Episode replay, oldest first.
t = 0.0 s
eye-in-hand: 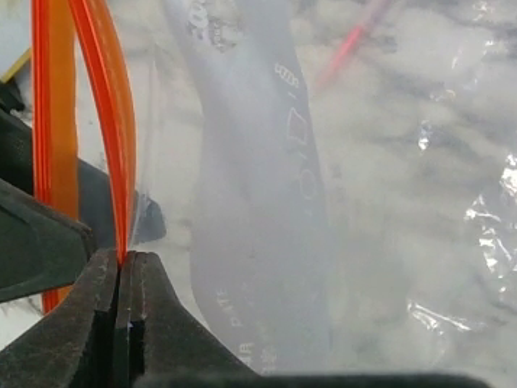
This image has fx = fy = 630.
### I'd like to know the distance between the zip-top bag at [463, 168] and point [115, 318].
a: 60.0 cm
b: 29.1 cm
b: 29.1 cm

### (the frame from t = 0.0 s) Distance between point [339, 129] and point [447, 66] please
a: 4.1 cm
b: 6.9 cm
b: 6.9 cm

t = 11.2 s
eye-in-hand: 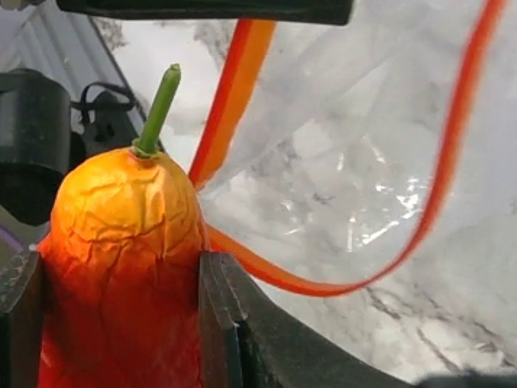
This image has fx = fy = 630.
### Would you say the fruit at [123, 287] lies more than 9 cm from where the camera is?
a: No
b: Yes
b: Yes

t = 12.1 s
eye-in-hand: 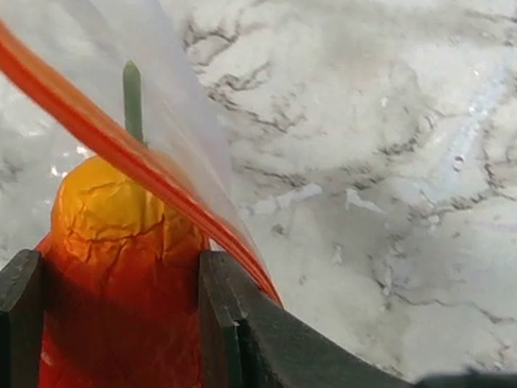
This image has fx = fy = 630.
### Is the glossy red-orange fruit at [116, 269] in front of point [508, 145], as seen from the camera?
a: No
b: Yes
b: Yes

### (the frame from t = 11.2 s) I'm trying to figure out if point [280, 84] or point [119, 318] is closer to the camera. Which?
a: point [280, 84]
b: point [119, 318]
b: point [119, 318]

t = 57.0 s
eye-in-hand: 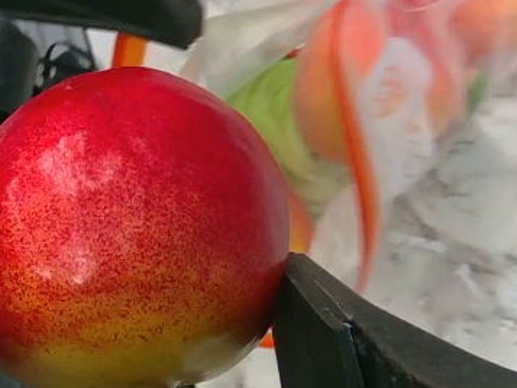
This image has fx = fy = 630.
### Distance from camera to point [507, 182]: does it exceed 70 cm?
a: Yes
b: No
b: No

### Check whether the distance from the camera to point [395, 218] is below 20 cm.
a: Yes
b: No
b: No

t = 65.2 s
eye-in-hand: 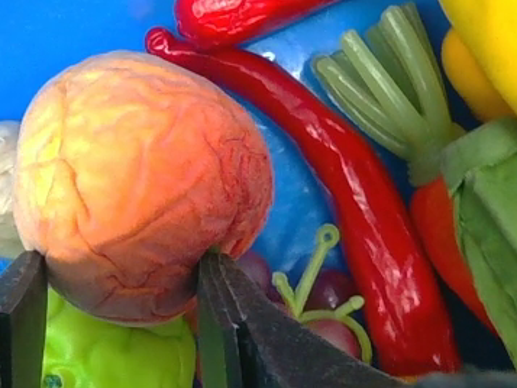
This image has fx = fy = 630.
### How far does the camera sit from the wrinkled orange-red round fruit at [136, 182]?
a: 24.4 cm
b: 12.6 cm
b: 12.6 cm

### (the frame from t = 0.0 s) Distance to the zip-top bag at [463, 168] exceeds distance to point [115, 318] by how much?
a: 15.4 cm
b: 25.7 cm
b: 25.7 cm

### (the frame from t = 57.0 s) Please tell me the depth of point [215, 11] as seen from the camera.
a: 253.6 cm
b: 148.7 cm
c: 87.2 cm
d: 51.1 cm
d: 51.1 cm

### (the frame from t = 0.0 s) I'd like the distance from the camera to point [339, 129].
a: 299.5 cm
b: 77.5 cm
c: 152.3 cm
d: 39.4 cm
d: 39.4 cm

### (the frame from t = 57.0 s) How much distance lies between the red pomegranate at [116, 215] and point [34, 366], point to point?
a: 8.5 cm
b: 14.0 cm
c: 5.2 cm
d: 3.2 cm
d: 3.2 cm

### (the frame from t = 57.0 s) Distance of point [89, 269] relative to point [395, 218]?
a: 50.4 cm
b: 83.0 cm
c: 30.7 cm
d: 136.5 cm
c: 30.7 cm

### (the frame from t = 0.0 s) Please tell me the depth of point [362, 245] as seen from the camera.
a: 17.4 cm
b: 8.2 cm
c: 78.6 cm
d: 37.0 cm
d: 37.0 cm

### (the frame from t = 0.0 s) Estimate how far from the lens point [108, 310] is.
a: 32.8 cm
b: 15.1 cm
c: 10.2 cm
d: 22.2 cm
c: 10.2 cm

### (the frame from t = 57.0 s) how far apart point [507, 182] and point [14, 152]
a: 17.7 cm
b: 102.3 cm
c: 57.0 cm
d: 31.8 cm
d: 31.8 cm

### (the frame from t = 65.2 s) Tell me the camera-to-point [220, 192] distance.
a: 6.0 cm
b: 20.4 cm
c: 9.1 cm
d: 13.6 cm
d: 13.6 cm

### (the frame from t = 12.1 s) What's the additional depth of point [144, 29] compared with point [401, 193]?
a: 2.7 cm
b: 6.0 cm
b: 6.0 cm

